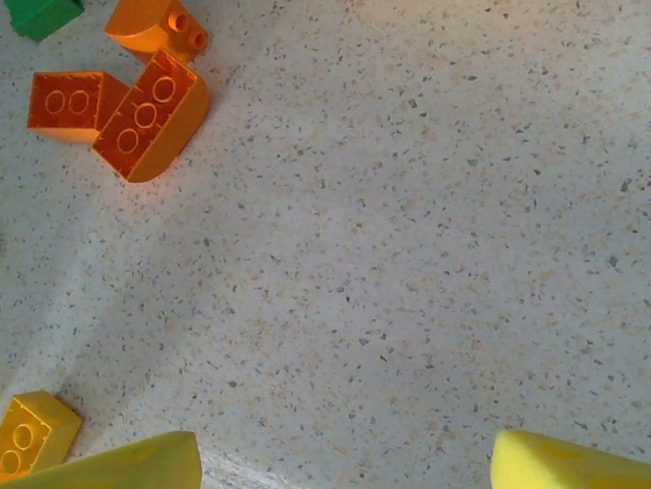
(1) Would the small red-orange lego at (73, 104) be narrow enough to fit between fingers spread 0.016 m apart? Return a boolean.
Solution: False
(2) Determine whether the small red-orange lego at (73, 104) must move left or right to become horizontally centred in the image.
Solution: Right.
